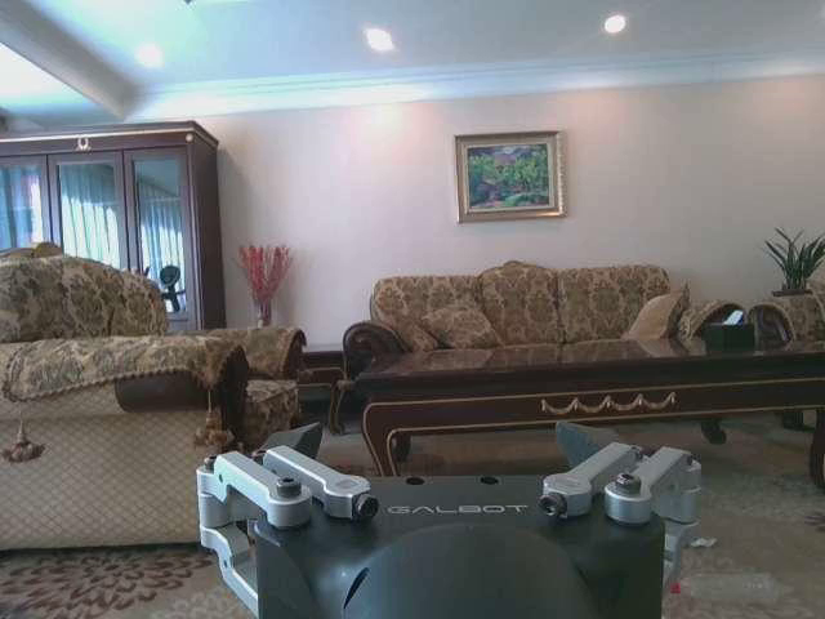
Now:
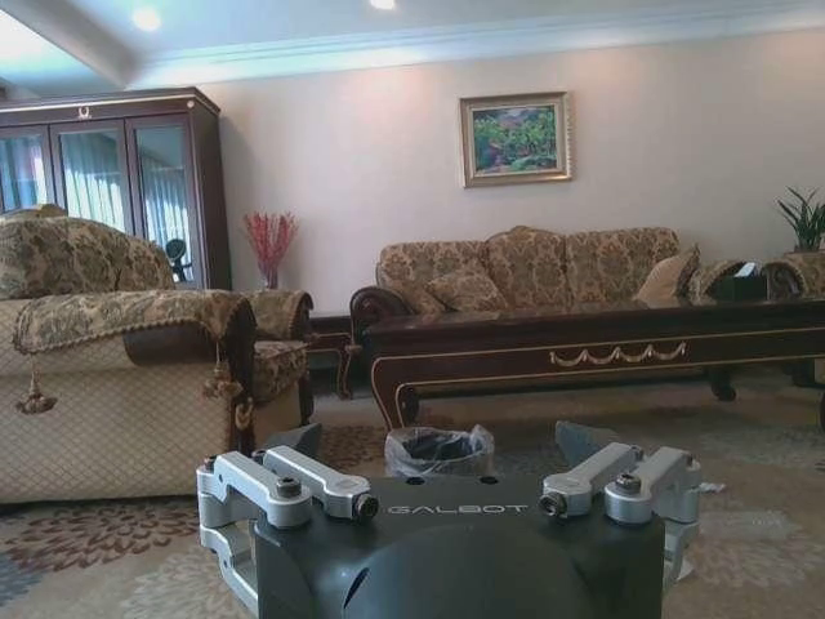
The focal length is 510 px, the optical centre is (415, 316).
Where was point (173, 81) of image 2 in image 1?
[172, 114]
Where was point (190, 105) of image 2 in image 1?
[188, 138]
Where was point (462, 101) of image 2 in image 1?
[457, 138]
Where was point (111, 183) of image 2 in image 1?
[108, 213]
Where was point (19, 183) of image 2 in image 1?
[16, 211]
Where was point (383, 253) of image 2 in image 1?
[377, 286]
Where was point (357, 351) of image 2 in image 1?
[349, 387]
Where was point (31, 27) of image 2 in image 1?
[35, 62]
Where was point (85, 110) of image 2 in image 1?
[84, 141]
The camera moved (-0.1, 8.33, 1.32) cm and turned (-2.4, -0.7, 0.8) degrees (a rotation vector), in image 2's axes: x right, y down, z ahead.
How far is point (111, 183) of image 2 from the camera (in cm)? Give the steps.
In image 1: (108, 213)
Lens distortion: small
With the camera's turn undone = (108, 213) rotated by (2.4, 0.7, -0.8) degrees = (112, 196)
Shift in y = 196 - 183 = 13 px
Pixels from centre = 196 - 316 = -120 px
Depth = (focal length × move down - pixels from centre × move ahead) / shift = (510 × 8.33 - (-120) × 1.32) / 13 = (4248.3 - (-158.4)) / 13 = 4406.7 / 13 = 339.0 cm
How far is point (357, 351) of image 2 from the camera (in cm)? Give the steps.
In image 1: (349, 387)
Lens distortion: small
With the camera's turn undone = (349, 387) rotated by (2.4, 0.7, -0.8) degrees = (356, 366)
Shift in y = 366 - 351 = 15 px
Pixels from centre = 366 - 316 = 50 px
Depth = (focal length × move down - pixels from centre × move ahead) / shift = (510 × 8.33 - 50 × 1.32) / 15 = (4248.3 - 66) / 15 = 4182.3 / 15 = 278.8 cm
